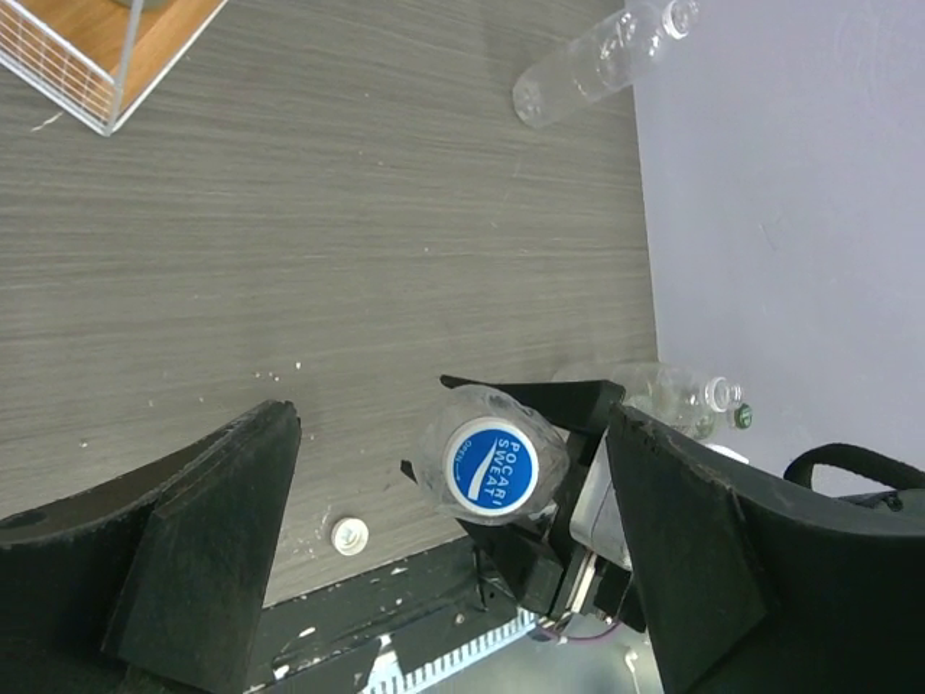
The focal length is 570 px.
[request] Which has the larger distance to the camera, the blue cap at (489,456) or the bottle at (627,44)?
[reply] bottle
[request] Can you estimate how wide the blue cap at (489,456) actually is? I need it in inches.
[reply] 1.1
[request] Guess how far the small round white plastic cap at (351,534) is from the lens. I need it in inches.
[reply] 19.4
